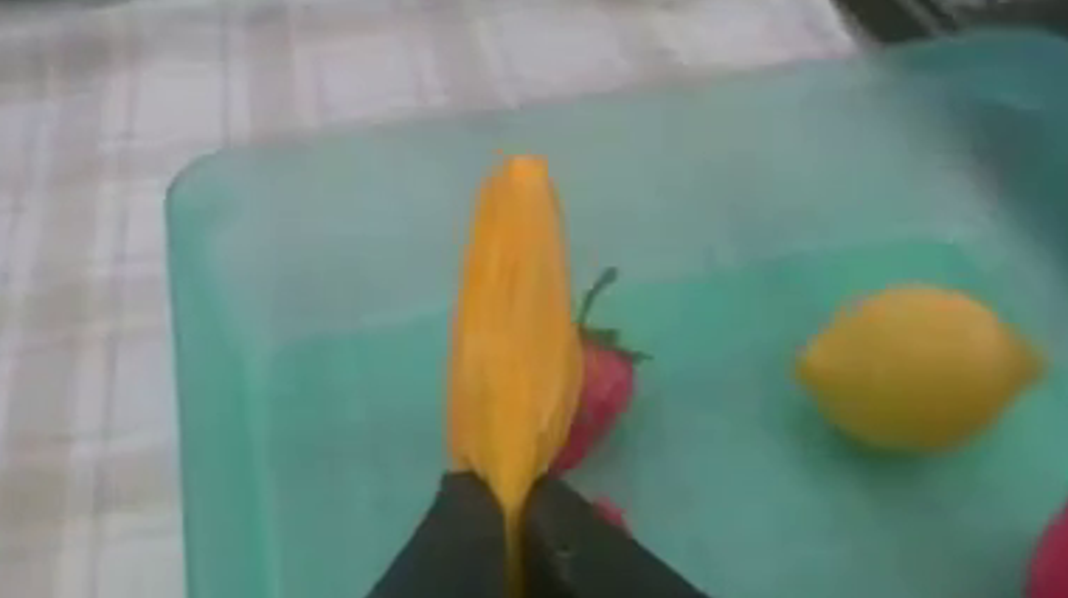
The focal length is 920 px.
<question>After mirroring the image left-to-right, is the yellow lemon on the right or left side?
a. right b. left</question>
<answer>b</answer>
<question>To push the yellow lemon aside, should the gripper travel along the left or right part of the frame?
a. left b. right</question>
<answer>b</answer>
